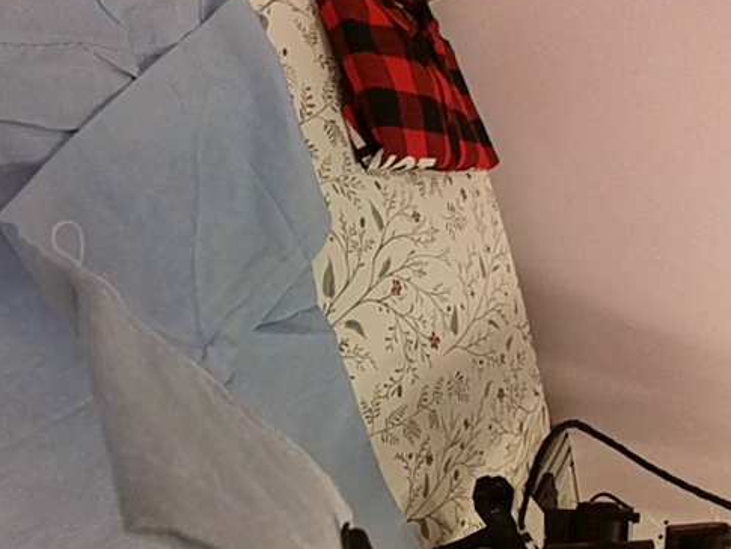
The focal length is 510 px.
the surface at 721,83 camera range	0.534 meters.
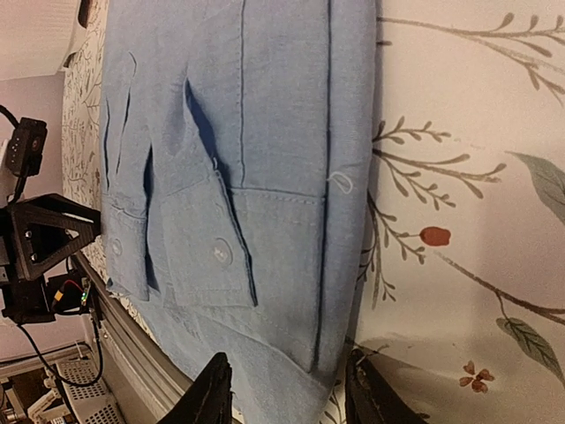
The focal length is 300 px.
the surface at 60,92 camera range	0.489 meters.
